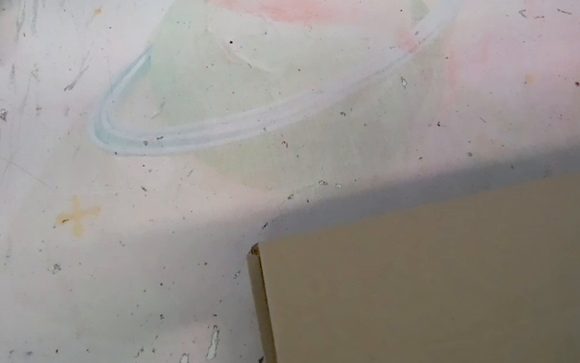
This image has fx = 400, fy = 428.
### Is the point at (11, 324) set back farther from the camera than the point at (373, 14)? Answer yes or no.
No.

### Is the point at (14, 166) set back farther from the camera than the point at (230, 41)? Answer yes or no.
No.

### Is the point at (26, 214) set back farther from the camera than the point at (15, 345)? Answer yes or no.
Yes.

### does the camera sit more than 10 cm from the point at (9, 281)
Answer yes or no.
Yes.

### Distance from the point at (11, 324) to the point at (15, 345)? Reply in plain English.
From the point at (15, 345) to the point at (11, 324) it is 1.1 cm.

